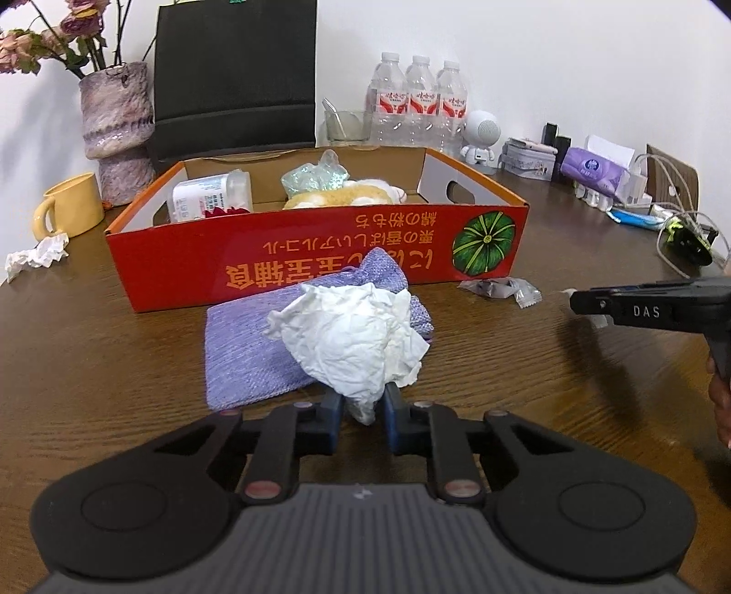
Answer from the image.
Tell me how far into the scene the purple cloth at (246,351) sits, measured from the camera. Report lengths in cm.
18.8 cm
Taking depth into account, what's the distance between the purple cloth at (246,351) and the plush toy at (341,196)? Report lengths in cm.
15.8 cm
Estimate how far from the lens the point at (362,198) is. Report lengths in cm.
27.1 cm
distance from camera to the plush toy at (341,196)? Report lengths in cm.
27.9 cm
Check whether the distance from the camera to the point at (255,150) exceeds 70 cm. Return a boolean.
False
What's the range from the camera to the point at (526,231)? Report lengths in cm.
39.2 cm
